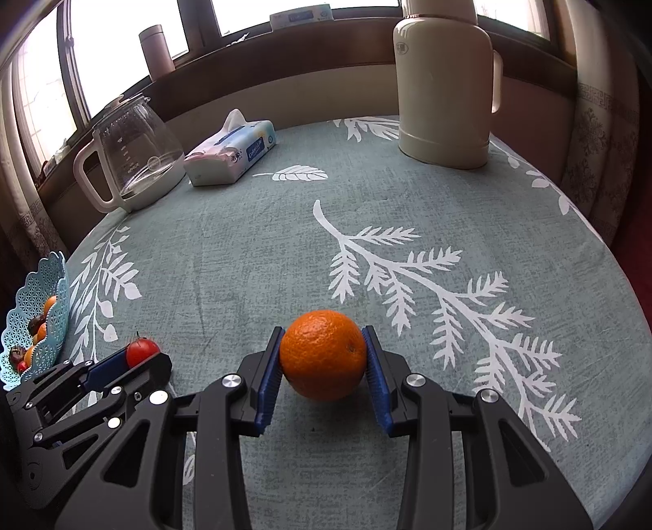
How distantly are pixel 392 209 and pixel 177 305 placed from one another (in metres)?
0.196

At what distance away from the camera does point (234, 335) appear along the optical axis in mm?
152

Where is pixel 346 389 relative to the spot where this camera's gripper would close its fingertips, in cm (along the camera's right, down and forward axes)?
(0.8, 1.4, -3.3)

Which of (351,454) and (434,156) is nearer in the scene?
(351,454)

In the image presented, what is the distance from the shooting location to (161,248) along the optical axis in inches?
9.12

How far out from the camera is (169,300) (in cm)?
18.3

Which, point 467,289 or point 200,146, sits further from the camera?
point 200,146

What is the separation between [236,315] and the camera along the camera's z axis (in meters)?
0.162

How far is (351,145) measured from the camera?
1.042 feet

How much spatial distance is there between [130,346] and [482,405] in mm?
196

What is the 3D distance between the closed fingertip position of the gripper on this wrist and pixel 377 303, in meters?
0.040

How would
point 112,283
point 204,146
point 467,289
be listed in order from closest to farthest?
point 467,289 < point 112,283 < point 204,146

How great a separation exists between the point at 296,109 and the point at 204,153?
269 mm

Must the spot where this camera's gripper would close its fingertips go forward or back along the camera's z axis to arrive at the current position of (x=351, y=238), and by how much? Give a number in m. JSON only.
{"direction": "forward", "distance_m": 0.060}

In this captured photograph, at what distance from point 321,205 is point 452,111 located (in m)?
0.183

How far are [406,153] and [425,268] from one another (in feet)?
0.639

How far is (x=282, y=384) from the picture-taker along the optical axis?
12.5cm

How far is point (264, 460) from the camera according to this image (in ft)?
0.319

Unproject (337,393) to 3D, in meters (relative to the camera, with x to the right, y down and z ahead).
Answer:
(0.006, 0.052, 0.095)

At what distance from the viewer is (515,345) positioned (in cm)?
11.0

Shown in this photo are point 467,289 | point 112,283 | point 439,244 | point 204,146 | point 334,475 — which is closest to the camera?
point 334,475

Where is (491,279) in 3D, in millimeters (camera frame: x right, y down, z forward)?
(113, 7, 142)

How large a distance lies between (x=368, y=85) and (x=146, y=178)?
0.465 metres

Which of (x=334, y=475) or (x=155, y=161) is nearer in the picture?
(x=334, y=475)

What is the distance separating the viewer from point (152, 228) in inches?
10.51

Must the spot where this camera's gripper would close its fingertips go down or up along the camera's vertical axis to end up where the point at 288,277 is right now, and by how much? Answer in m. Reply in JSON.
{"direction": "up", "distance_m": 0.030}

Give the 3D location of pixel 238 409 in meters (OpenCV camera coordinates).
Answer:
(-0.027, 0.045, 0.068)
